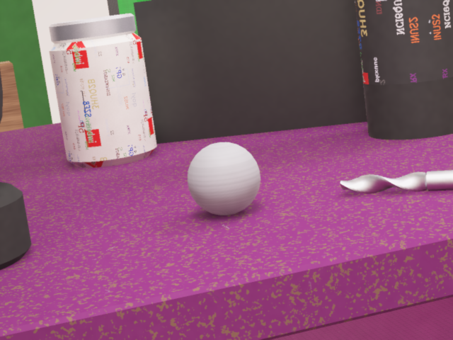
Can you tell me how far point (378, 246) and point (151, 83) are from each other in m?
0.402

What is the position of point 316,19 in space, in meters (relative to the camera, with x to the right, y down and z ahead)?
(0.073, -0.122, 0.747)

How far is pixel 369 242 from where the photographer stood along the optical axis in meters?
0.419

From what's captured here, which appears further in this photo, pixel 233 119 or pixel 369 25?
pixel 233 119

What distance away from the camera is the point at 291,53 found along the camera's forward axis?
756 mm

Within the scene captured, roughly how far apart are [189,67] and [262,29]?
0.069 meters

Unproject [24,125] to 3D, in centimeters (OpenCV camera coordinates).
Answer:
(-77.8, -17.0, 355.3)

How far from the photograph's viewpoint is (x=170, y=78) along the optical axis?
2.540 ft

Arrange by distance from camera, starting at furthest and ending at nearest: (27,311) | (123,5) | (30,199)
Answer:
(123,5), (30,199), (27,311)

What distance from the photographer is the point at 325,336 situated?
2.812 metres

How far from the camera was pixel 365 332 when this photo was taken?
279.8 centimetres

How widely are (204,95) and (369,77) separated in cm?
16.1

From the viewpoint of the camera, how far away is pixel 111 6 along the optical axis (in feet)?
19.125

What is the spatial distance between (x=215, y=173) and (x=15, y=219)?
105mm

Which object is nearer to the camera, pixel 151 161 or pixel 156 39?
pixel 151 161

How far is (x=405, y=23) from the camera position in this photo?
63.9cm

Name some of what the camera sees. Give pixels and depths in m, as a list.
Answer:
- ball [224, 178]: 0.484 m

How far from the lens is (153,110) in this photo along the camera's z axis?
782mm
